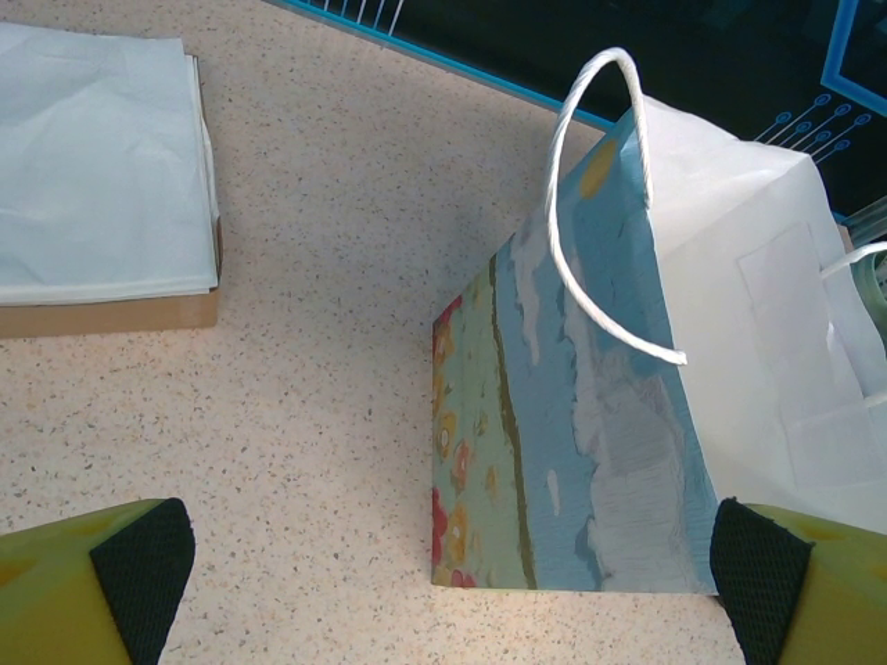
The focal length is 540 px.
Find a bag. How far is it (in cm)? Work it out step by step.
Location: (592, 444)
Opposite edges: (659, 104), (659, 590)
Apparent span = 590 - 104 = 486 px
Actual span ~ 20.5 cm
Distance from the camera = focal length * actual span / apparent span = 540 * 20.5 / 486 = 22.8 cm
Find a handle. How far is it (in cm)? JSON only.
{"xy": [607, 56], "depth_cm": 14.0}
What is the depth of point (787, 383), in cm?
27.2
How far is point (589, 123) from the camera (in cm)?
67.9
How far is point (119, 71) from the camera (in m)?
0.38
